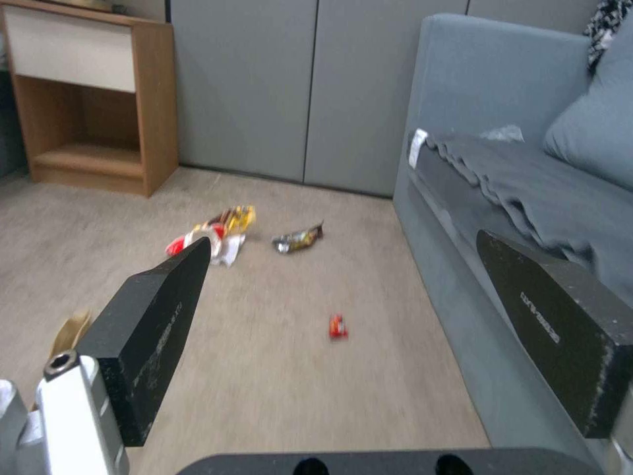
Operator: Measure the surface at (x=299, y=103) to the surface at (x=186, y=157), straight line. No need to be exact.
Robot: A straight line from the surface at (x=299, y=103) to the surface at (x=186, y=157) would be 20 inches long.
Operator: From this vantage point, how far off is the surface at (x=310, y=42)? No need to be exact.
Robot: The image puts the surface at (x=310, y=42) at a depth of 46 inches.
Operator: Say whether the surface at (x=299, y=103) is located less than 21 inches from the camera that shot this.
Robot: no
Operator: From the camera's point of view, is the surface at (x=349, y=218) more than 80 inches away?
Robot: no
